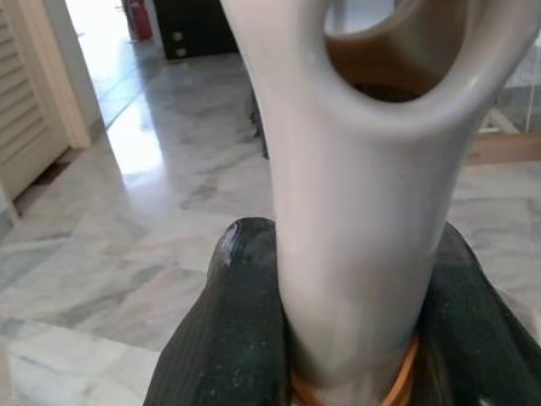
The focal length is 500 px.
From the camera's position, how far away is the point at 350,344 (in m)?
0.065

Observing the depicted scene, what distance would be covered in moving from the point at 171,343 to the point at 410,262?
3.5 centimetres

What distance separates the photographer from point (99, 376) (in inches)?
44.28

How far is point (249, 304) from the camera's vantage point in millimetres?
68

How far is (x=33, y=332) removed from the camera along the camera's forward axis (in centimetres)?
128.1

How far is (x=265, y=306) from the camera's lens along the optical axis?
0.224 feet

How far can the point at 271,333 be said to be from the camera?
0.065 metres

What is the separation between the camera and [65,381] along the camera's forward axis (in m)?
1.126

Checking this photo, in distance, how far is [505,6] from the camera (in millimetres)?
59

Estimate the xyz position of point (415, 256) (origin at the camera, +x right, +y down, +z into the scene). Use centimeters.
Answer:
(1.7, 0.6, 5.8)

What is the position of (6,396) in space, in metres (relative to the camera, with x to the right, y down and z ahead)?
(-0.578, 0.426, 1.113)

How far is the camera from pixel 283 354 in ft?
0.212

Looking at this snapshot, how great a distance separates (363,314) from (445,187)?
0.019 metres

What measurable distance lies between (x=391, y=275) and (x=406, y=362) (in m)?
0.019

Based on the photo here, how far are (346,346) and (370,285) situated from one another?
11mm

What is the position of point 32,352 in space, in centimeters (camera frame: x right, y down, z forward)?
(-57.4, 36.0, 122.1)

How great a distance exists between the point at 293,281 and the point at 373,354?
1.5 centimetres
